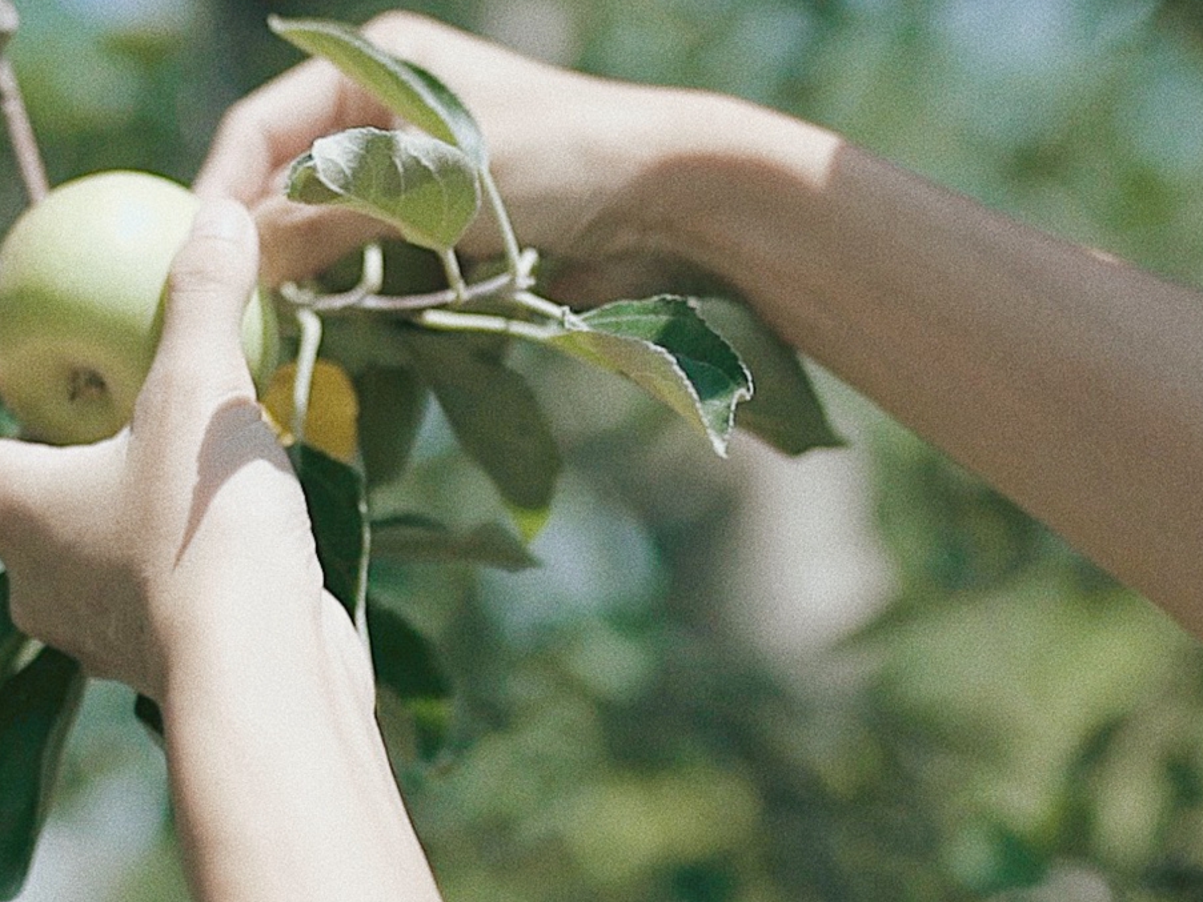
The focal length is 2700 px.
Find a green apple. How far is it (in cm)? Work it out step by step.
Pixel: (89, 304)
Endpoints: (28, 436), (149, 175)
Span in the image = √((149 - 28)² + (436 - 175)²) = 288 px
Real span ≈ 7.5 cm
Depth = focal length · real span / span in the image = 2700 · 7.5 / 288 = 70.3 cm
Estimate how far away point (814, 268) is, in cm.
78.7
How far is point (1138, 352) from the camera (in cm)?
72.7
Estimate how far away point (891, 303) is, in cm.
77.4
